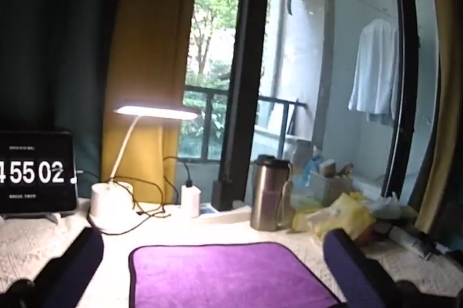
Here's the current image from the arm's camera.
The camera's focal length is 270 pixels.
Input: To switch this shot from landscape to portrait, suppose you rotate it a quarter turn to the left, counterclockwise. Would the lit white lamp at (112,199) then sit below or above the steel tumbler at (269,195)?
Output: below
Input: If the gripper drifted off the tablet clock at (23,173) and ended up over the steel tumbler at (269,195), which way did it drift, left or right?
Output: right
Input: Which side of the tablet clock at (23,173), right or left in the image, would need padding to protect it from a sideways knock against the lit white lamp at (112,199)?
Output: right
